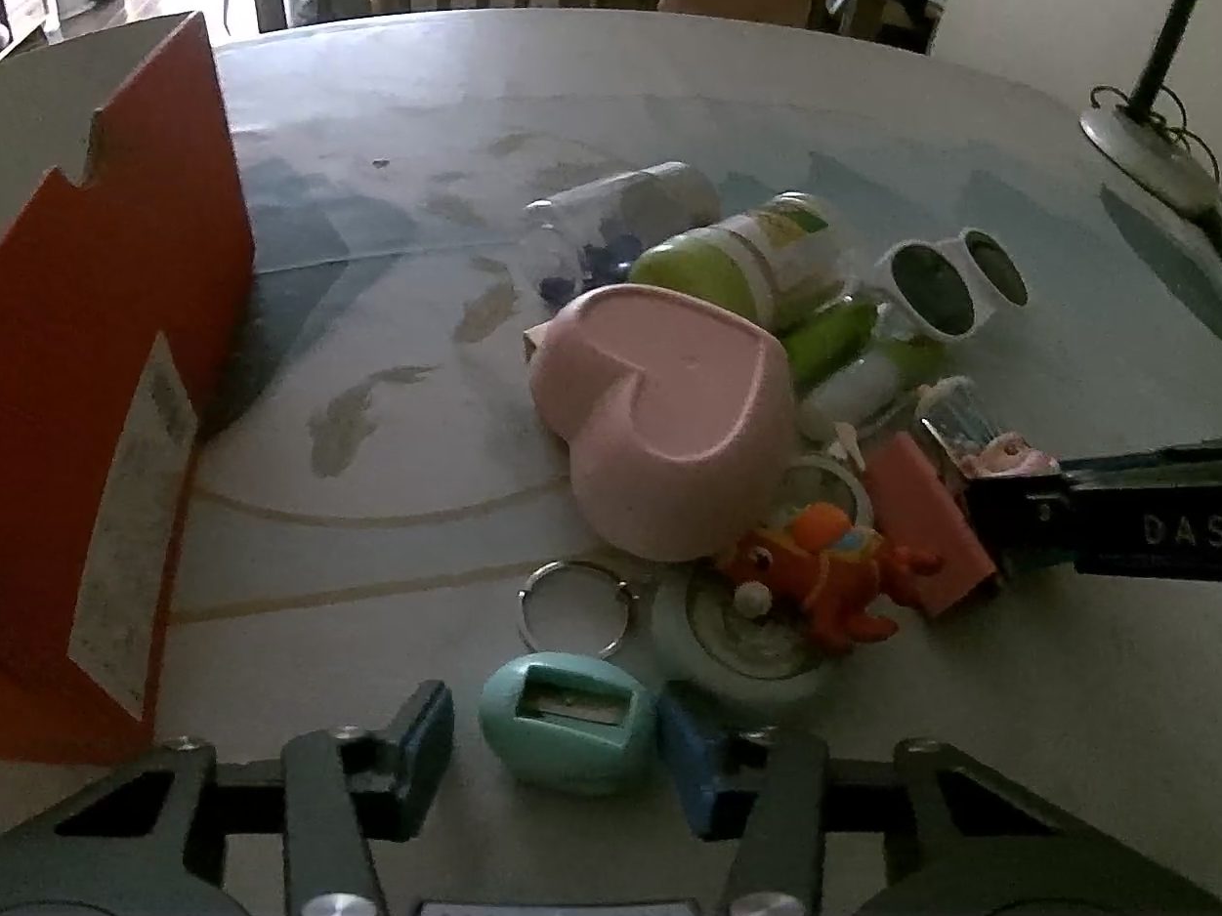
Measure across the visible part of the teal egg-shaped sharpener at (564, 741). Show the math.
Physical size ≈ 3.0 cm
Edges: (558, 790), (576, 654)
Size in the image = √((576 - 558)² + (790 - 654)²) = 137 px
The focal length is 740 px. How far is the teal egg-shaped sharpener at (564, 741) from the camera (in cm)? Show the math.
Distance = focal length · physical size / size in the image = 740 · 3.0 / 137 = 16.2 cm
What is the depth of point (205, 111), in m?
0.193
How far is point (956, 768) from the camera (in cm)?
8.7
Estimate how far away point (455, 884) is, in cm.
15.0
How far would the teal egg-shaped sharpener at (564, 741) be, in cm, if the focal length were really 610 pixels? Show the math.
Distance = focal length · physical size / size in the image = 610 · 3.0 / 137 = 13.4 cm
